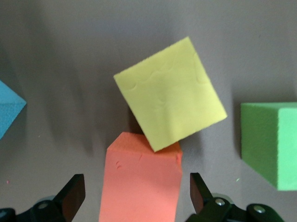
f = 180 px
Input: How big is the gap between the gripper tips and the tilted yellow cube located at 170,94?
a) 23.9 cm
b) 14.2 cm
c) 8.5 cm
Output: c
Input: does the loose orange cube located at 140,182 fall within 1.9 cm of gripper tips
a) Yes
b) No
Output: b
